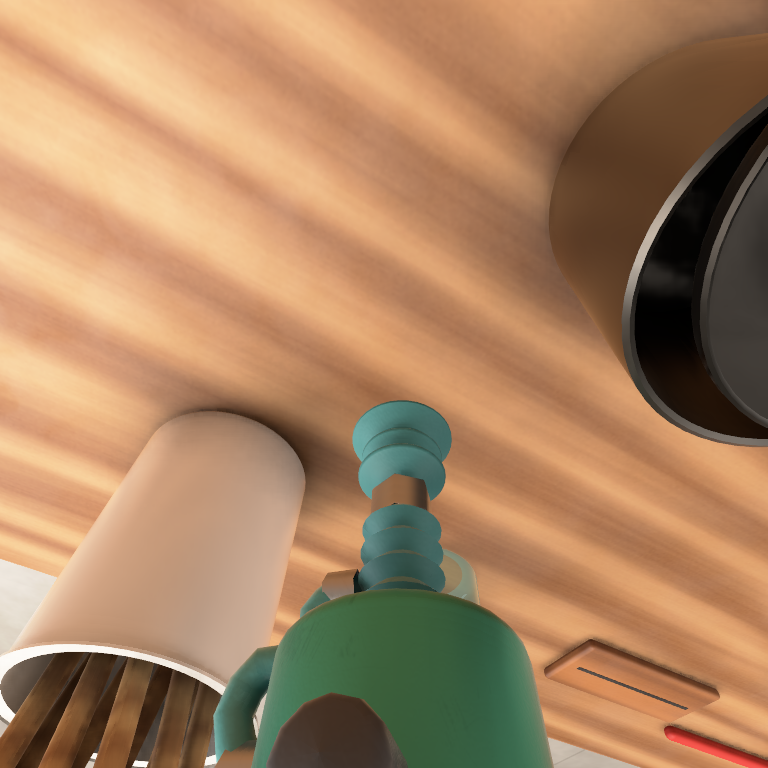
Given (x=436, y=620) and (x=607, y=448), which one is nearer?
(x=436, y=620)

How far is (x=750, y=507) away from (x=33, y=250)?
37.5cm

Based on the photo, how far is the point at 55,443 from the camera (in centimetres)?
26.3

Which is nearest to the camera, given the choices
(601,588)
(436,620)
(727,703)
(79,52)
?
(436,620)

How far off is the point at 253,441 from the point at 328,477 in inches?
2.09

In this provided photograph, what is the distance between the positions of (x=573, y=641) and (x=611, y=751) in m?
0.19

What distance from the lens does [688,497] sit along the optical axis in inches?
10.59

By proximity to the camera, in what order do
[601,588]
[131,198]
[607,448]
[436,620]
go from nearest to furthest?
[436,620] → [131,198] → [607,448] → [601,588]

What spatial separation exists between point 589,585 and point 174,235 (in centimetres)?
30.9

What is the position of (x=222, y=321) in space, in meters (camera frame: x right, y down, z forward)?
(-0.072, -0.028, 0.219)

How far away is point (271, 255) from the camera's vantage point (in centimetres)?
20.2

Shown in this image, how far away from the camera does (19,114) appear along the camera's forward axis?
0.18 m

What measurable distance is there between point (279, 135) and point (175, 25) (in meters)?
0.04

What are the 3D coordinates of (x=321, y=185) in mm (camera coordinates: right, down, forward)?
(-24, -75, 186)

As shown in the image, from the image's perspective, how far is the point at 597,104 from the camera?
16.9 cm

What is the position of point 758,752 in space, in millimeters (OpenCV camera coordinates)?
(334, 328, 438)

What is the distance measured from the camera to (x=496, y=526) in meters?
0.29

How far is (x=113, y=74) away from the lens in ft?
0.55

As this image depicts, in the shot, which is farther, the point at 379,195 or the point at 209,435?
the point at 209,435

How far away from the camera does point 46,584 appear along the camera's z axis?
161.1 centimetres

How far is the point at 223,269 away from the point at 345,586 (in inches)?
6.15

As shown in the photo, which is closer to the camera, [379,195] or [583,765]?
[379,195]

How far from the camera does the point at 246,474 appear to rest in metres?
0.22
